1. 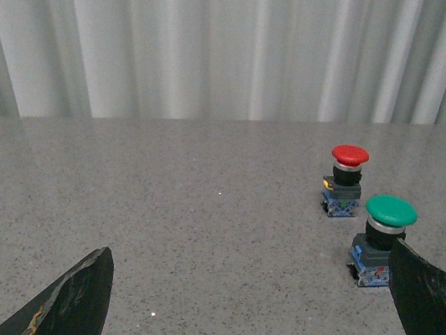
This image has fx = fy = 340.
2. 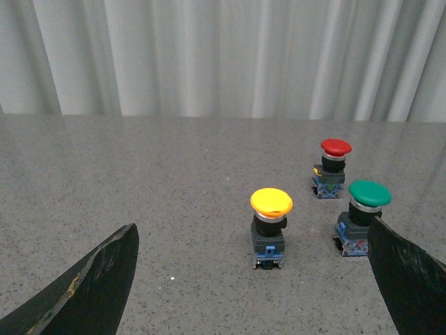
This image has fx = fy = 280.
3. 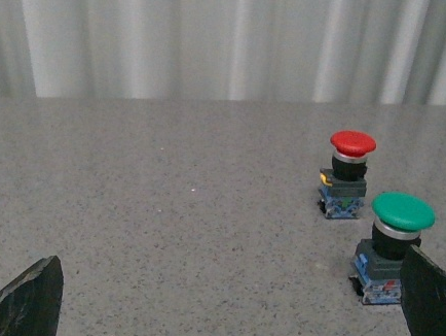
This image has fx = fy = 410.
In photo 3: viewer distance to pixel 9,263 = 31.0 cm
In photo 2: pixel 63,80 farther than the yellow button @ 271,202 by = 39.5 cm
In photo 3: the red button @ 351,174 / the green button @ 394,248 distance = 10.7 cm
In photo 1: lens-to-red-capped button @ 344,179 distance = 36.5 cm
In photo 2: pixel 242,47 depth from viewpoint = 61.8 cm
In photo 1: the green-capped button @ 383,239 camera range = 26.8 cm
